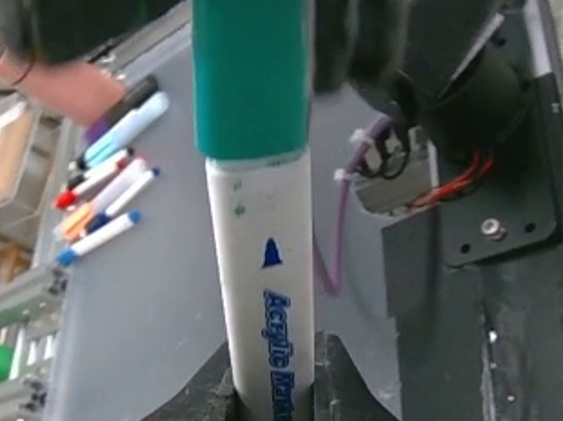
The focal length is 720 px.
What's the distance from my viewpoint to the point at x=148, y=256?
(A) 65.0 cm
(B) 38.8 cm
(A)
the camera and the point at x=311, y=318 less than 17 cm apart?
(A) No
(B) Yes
(B)
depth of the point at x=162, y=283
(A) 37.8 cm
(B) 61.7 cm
(B)
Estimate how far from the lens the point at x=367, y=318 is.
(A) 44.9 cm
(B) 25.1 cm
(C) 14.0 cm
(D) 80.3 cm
(A)
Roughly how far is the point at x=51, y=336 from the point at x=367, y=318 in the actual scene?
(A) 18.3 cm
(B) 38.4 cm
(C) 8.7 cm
(B)
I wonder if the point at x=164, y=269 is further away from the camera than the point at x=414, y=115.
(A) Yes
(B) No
(A)
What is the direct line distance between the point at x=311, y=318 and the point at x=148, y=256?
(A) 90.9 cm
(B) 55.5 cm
(B)
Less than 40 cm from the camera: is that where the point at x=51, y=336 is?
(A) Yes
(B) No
(B)
